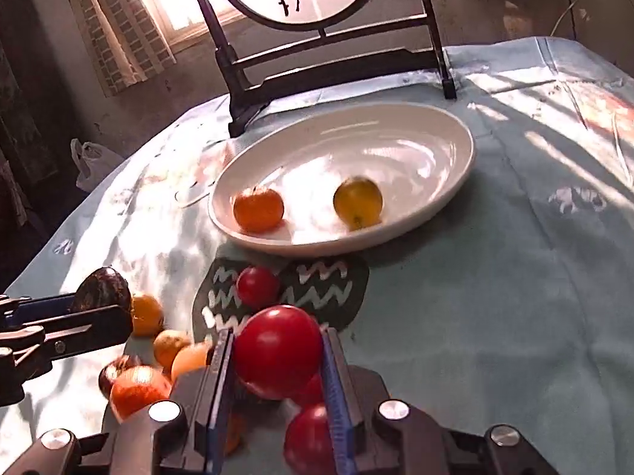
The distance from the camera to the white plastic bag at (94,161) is 121.0 centimetres.
